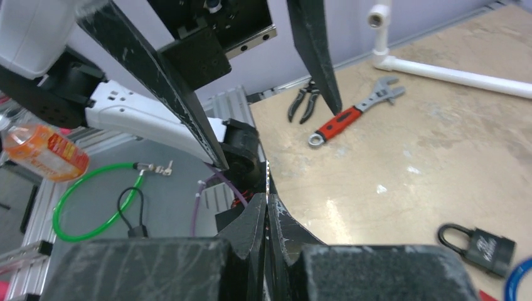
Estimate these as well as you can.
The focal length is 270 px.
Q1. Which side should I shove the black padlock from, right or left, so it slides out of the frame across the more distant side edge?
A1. right

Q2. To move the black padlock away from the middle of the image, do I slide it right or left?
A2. right

